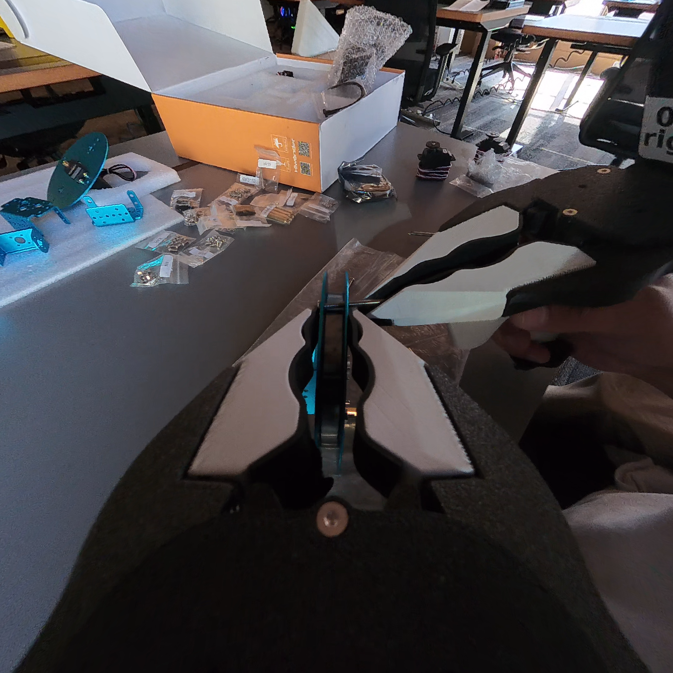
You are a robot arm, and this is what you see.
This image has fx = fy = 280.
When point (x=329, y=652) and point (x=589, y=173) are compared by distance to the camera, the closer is point (x=329, y=652).
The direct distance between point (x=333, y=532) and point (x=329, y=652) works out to 15 millimetres.
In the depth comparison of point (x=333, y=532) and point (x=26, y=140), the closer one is point (x=333, y=532).
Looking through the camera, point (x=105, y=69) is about 433 millimetres away.
